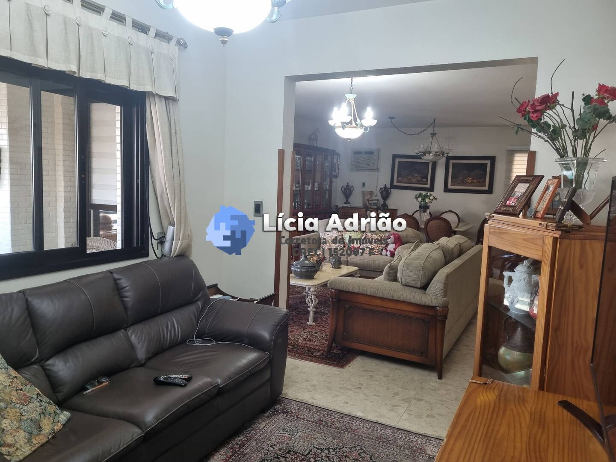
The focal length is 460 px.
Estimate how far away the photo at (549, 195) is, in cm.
232.2
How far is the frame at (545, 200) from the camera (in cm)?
232.2
